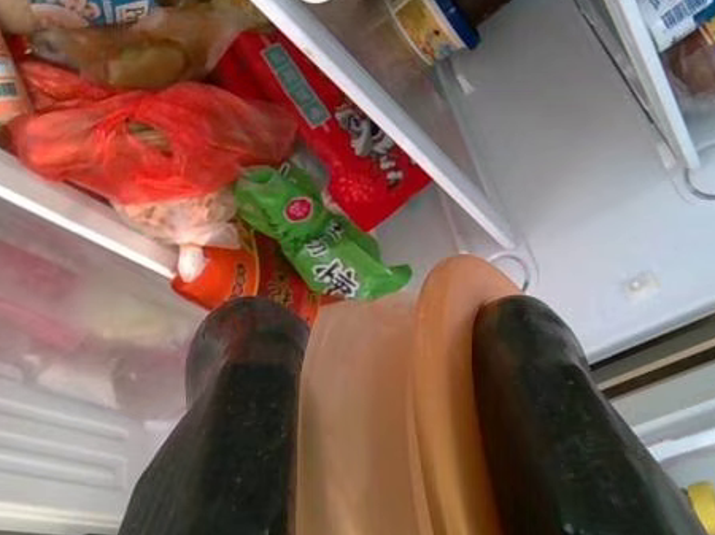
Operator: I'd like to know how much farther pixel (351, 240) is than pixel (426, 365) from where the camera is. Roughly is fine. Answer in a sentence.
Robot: The difference in camera distance, pixel (351, 240) minus pixel (426, 365), is 18 inches.
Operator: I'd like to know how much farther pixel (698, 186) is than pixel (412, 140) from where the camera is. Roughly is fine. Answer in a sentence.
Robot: The difference in camera distance, pixel (698, 186) minus pixel (412, 140), is 4 inches.
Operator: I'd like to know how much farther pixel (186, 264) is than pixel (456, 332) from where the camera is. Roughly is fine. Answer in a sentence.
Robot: The difference in camera distance, pixel (186, 264) minus pixel (456, 332), is 16 inches.
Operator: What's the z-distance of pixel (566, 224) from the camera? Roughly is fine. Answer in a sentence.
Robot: The picture puts pixel (566, 224) at a depth of 22 inches.
